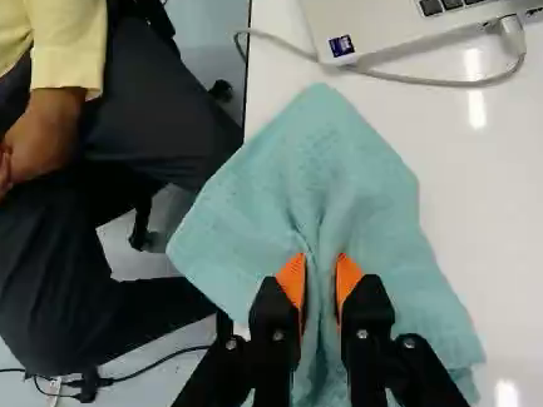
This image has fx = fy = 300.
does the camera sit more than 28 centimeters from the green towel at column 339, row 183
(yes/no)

no

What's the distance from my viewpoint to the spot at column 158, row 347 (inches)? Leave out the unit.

39.9

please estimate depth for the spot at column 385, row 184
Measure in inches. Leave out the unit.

7.8

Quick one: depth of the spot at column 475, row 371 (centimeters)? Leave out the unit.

17.7

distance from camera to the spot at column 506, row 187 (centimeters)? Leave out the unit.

20.3

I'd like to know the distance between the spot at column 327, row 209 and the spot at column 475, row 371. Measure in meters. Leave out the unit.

0.149

